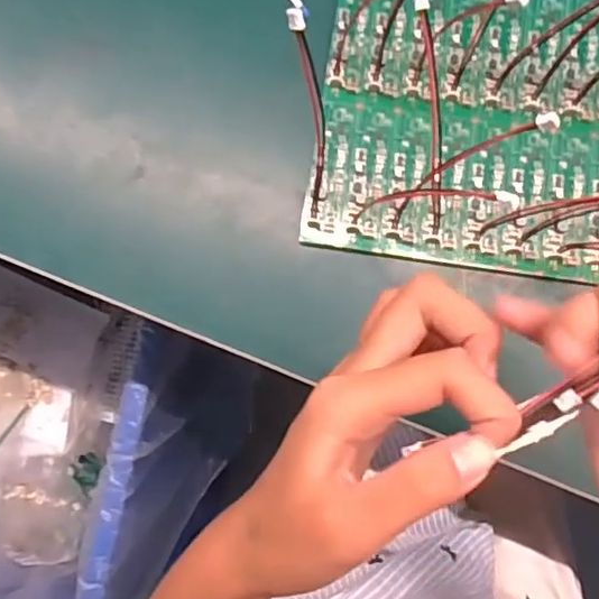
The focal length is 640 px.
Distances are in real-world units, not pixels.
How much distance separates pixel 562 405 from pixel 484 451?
1.30 inches

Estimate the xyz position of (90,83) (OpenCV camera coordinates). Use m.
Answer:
(-0.125, -0.129, 0.383)

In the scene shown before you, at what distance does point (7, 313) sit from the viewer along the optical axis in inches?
26.78

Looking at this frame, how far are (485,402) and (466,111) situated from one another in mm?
221

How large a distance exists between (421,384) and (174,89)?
27.0cm

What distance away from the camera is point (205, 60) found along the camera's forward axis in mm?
393

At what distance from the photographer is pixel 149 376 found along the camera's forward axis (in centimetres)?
51.7

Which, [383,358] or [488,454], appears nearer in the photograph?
[488,454]

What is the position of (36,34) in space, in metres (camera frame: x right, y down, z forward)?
(-0.159, -0.161, 0.390)

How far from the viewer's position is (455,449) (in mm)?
193

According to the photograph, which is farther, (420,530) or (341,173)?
(420,530)

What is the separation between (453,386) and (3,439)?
56.7cm

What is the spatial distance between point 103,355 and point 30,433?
0.337 feet

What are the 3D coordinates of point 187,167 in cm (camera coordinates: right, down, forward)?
(-6.7, -7.9, 38.5)

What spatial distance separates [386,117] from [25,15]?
0.752 ft

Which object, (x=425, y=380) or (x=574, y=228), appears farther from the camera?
(x=574, y=228)

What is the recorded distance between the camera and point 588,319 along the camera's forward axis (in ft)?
0.66

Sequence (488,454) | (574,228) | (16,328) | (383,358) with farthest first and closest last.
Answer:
(16,328) → (574,228) → (383,358) → (488,454)

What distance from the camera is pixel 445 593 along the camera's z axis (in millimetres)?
413

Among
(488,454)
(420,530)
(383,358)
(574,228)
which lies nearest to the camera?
(488,454)

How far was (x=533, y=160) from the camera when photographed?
1.172 ft

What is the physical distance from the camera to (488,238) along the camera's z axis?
352 mm

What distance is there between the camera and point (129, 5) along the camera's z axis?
389 mm
